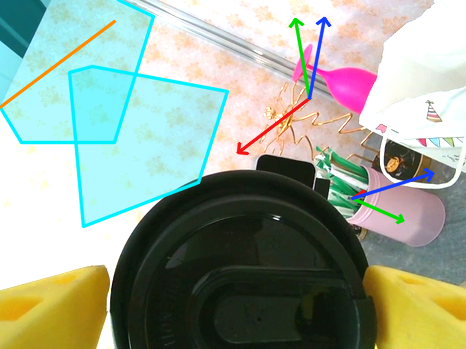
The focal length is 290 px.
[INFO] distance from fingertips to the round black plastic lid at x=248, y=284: 11 mm
